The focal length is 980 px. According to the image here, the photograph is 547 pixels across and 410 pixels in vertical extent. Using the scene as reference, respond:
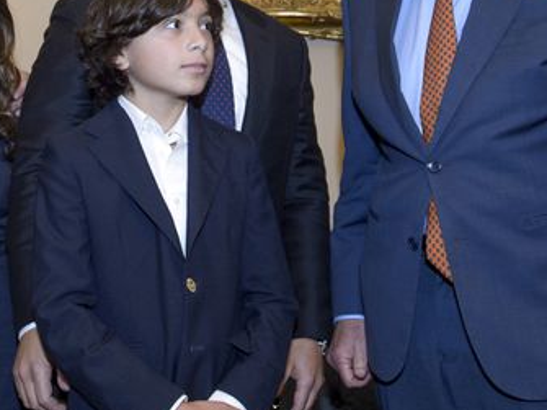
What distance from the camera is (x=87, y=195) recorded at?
177cm

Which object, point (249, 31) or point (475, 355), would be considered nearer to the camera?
point (475, 355)

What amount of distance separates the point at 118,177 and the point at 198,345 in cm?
34

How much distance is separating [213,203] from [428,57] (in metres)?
0.50

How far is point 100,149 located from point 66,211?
0.44 ft

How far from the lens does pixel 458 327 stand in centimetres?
187

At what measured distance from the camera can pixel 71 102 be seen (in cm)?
201

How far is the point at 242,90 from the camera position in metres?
2.19

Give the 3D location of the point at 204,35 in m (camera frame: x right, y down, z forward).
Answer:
(-0.13, -0.33, 1.86)

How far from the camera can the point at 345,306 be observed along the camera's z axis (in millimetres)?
2131

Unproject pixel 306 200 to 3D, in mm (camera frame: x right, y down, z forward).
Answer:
(71, -12, 2254)

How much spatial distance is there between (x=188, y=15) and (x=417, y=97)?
467mm

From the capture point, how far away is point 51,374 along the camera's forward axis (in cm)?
183

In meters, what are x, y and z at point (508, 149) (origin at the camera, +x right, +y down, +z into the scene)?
(0.41, -0.10, 1.80)

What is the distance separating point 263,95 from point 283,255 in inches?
16.3

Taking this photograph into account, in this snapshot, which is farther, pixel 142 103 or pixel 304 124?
pixel 304 124

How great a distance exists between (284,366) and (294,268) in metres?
0.33

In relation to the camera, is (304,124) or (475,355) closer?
(475,355)

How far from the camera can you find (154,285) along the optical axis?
5.82 feet

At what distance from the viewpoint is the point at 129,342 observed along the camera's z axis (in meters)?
1.76

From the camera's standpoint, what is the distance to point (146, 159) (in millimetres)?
1819
